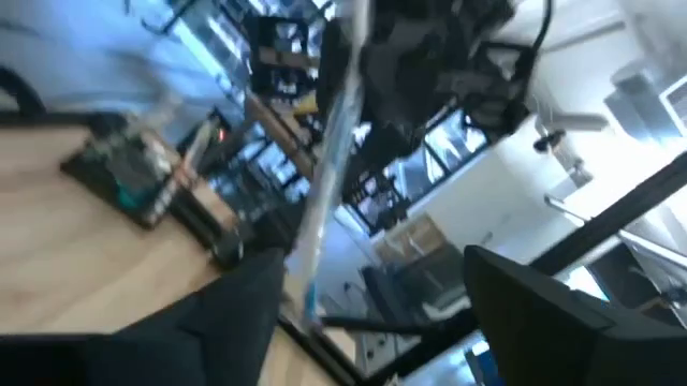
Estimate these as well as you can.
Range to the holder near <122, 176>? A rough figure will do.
489 mm
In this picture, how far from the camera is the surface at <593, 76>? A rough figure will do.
3511 mm
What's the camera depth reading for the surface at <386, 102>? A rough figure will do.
193 mm
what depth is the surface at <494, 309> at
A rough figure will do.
88 mm
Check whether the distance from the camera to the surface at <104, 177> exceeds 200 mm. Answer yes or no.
yes
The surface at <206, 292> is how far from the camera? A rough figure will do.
74 mm
